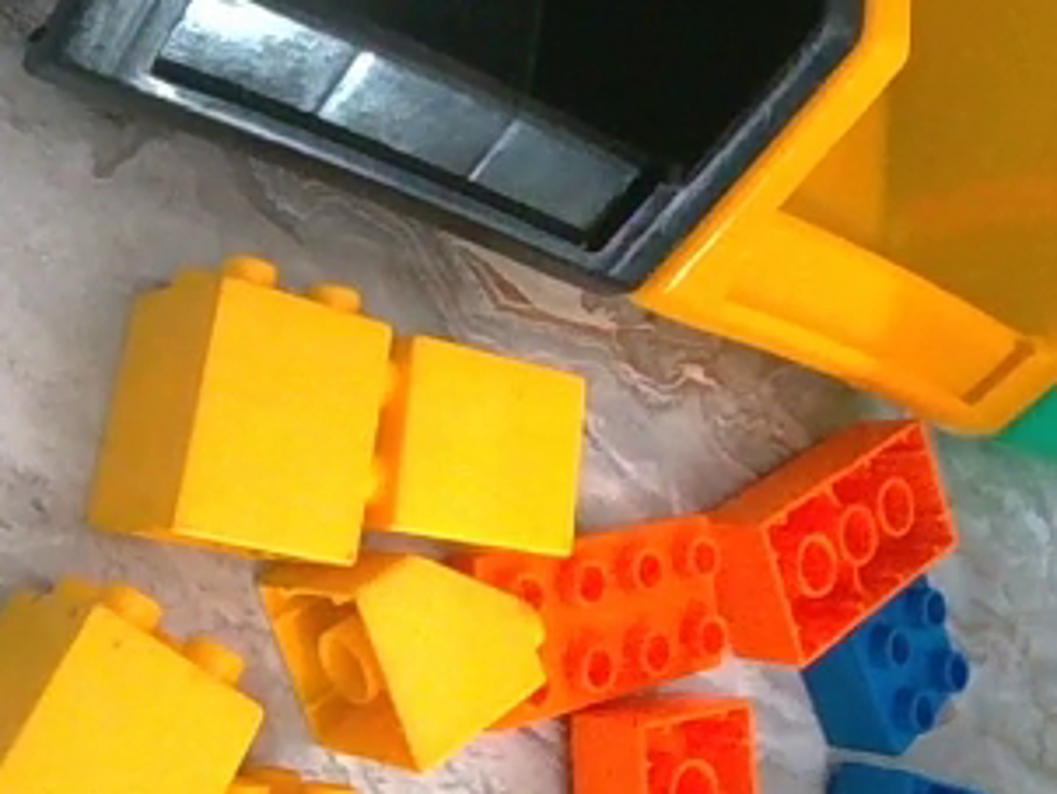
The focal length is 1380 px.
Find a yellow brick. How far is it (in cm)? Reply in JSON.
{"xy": [407, 652], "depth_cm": 21.4}
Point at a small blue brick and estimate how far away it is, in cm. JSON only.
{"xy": [880, 687], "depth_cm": 30.3}
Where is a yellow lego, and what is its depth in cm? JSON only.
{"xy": [57, 792], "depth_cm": 17.7}
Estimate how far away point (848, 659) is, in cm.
30.2
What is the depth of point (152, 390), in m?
0.212
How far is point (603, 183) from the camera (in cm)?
24.4
